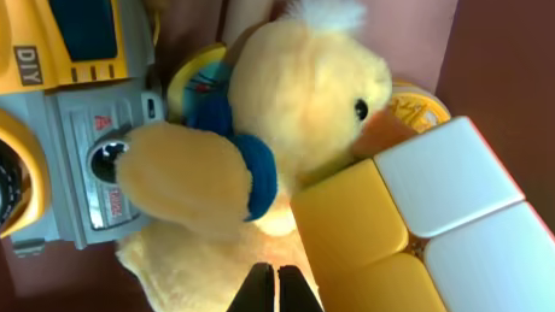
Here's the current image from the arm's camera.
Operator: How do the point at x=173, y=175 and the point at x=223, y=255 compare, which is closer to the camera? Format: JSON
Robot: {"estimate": "point at x=173, y=175"}
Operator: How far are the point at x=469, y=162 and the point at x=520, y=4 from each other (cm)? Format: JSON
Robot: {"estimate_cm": 6.0}
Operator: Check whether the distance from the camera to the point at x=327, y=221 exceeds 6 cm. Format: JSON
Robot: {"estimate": true}
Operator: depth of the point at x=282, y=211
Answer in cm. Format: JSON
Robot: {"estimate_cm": 11.4}
